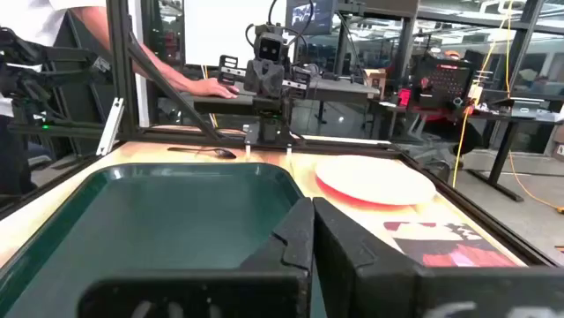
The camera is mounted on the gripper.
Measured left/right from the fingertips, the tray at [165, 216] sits 19 cm left.
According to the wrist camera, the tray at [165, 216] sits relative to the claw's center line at 17 cm down.
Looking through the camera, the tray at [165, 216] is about 43 cm away.
